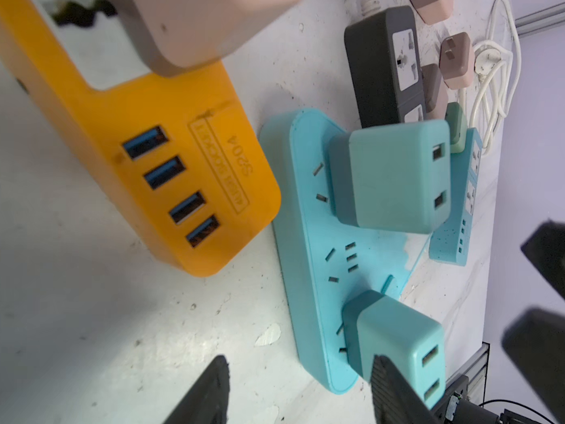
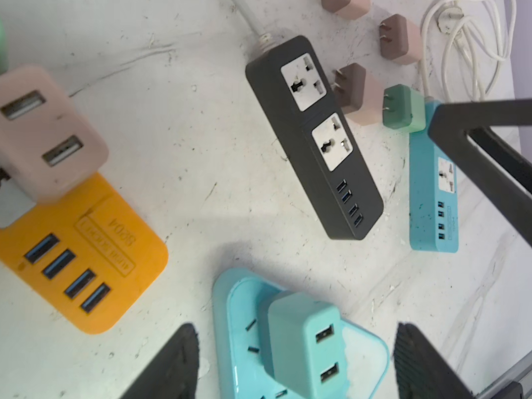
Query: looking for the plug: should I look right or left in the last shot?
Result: left
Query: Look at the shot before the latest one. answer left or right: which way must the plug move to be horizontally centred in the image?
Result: left
